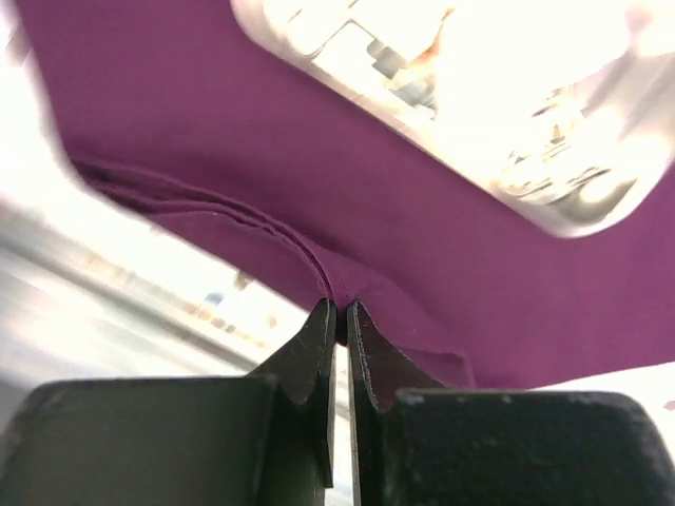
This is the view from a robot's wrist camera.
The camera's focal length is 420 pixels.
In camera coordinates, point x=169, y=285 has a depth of twenty-nine centimetres.
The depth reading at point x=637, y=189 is twenty-five centimetres.
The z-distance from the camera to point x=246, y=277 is twenty-eight centimetres.
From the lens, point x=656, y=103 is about twenty-six centimetres away.
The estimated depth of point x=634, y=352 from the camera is thirty-two centimetres.
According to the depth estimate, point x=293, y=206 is twenty-seven centimetres from the camera.
